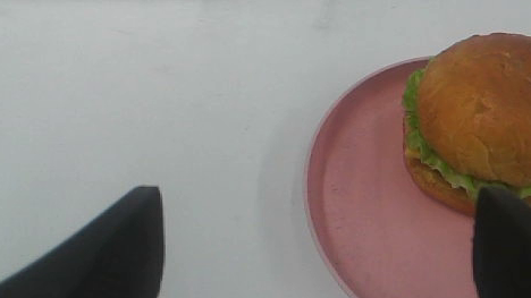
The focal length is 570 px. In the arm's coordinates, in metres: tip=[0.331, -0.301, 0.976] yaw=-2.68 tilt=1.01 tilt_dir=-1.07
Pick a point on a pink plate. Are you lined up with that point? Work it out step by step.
Pink plate: pixel (361, 212)
Going straight down, the gripper lands: below the picture
Error right in the picture ~ 0.019 m
Error up in the picture ~ 0.109 m
Picture right, in the arm's axes = (cos(yaw), sin(yaw)) = (cos(-2.68), sin(-2.68)) = (-0.895, -0.445)
Picture up, in the arm's axes = (-sin(yaw), cos(yaw)) = (0.445, -0.895)
Move = error right * picture right + error up * picture up = 0.019 * (-0.895, -0.445) + 0.109 * (0.445, -0.895) = (0.032, -0.106) m
New position = tip + move = (0.331, -0.301) + (0.032, -0.106) = (0.363, -0.407) m
Distance to move = sqrt(0.032**2 + (-0.106)**2) = 0.111 m
Lined up (within 0.02 m)? 0.111 >= 0.02, so no
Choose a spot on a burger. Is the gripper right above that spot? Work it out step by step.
Burger: pixel (502, 118)
Going straight down, the gripper lands: below the picture
Error right in the picture ~ 0.097 m
Error up in the picture ~ 0.127 m
Picture right, in the arm's axes = (cos(yaw), sin(yaw)) = (cos(-2.68), sin(-2.68)) = (-0.895, -0.445)
Picture up, in the arm's axes = (-sin(yaw), cos(yaw)) = (0.445, -0.895)
Move = error right * picture right + error up * picture up = 0.097 * (-0.895, -0.445) + 0.127 * (0.445, -0.895) = (-0.030, -0.157) m
New position = tip + move = (0.331, -0.301) + (-0.030, -0.157) = (0.301, -0.458) m
Distance to move = sqrt((-0.030)**2 + (-0.157)**2) = 0.160 m
Lined up (within 0.02 m)? 0.160 >= 0.02, so no
